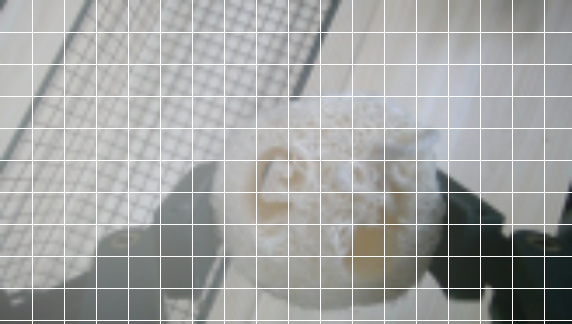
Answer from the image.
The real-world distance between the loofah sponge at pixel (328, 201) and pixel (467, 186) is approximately 9.5 in.
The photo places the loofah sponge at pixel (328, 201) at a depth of 2.6 in.
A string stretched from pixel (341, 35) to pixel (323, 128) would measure 9.1 in.
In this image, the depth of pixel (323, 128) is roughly 2.6 in.
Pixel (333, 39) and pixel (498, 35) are 6.0 in apart.
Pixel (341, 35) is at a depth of 10.4 in.
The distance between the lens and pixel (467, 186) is 10.0 in.
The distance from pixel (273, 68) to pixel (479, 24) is 7.7 in.
